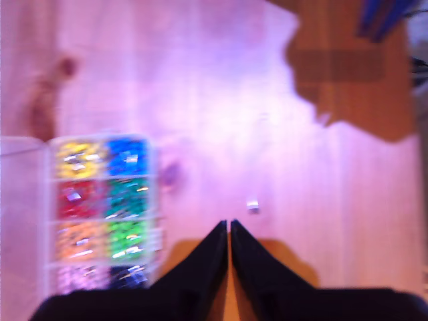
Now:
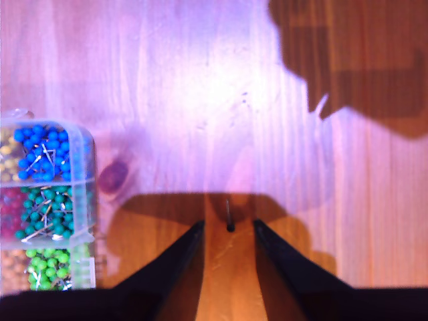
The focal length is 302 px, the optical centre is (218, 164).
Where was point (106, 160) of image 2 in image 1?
[168, 162]
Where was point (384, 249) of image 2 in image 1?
[376, 228]
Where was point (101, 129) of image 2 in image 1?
[164, 141]
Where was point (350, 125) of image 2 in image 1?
[345, 135]
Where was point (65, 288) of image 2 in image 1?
[138, 252]
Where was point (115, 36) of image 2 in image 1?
[175, 77]
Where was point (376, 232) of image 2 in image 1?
[368, 215]
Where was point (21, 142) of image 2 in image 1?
[111, 149]
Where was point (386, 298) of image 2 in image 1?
on the gripper
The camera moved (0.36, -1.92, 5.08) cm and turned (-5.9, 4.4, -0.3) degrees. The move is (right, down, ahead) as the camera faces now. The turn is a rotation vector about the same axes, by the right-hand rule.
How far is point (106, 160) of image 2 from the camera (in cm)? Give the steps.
In image 1: (168, 162)
Lens distortion: small
Without the rotation = (168, 162) rotated by (5.9, -4.4, 0.3) degrees = (144, 130)
Disparity in x = 144 − 106 = 38 px
Pixels from centre = 144 − 218 = -74 px
Depth = (focal length × move right − pixels from centre × move ahead) / disparity = (302 × 0.36 − (-74) × 5.08) / 38 = (108.72 − (-375.92)) / 38 = 484.64 / 38 = 12.8 cm
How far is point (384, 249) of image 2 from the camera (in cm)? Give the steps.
In image 1: (376, 228)
Lens distortion: small
Without the rotation = (376, 228) rotated by (5.9, -4.4, 0.3) degrees = (345, 195)
Disparity in y = 195 − 249 = -54 px
Pixels from centre = 195 − 164 = 31 px
Depth = (focal length × move down − pixels from centre × move ahead) / disparity = (302 × (-1.92) − 31 × 5.08) / (-54) = (-579.84 − 157.48) / (-54) = -737.32 / (-54) = 13.7 cm
